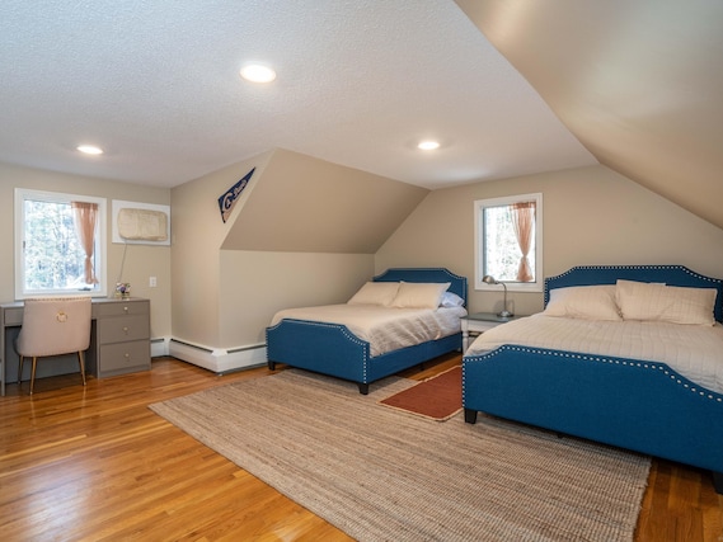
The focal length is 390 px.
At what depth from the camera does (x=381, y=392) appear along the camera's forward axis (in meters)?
3.40

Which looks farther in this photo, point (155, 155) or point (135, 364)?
point (135, 364)

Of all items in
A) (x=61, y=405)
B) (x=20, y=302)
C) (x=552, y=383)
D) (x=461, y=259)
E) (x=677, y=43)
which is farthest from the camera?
(x=461, y=259)

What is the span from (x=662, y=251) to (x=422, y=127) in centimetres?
263

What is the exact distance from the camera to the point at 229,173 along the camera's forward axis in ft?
12.9

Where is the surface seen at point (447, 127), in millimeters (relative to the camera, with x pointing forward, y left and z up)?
(2862, -635, 1059)

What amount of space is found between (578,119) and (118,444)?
352cm

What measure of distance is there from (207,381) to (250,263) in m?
1.31

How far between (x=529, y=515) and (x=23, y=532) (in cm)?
217

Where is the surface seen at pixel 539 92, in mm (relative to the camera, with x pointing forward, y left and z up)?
(2237, -1020, 1029)

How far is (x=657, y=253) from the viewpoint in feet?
12.0

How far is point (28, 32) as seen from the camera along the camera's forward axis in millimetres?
1660

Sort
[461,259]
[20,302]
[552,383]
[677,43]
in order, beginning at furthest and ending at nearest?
[461,259] → [20,302] → [552,383] → [677,43]

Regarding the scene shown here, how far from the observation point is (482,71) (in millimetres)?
2031

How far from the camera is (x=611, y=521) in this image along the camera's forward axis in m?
1.68

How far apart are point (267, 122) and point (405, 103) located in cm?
100

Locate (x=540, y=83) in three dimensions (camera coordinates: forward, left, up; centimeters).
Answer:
(206, -94, 99)

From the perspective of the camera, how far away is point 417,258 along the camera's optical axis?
538cm

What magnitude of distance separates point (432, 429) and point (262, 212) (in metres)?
2.57

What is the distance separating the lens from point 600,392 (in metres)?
2.20

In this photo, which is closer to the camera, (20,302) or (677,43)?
(677,43)

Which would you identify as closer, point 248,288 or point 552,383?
point 552,383

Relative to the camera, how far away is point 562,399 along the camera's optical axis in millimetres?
2328
